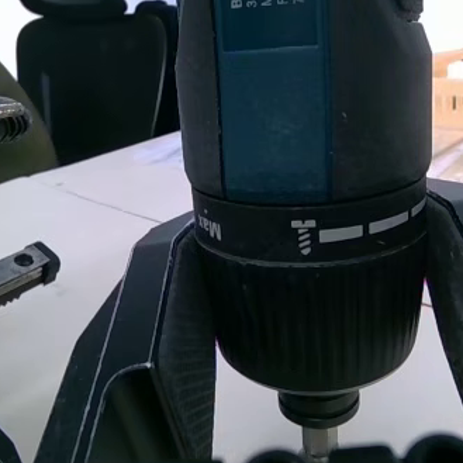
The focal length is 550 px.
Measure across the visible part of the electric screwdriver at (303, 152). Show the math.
Real span: about 3.6 cm
Opposite edges: (184, 157), (431, 147)
Span in the image = sqrt((431 - 184)^2 + (157 - 147)^2) = 247 px
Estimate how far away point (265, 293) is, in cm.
7.7
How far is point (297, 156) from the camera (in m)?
0.071
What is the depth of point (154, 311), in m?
0.068
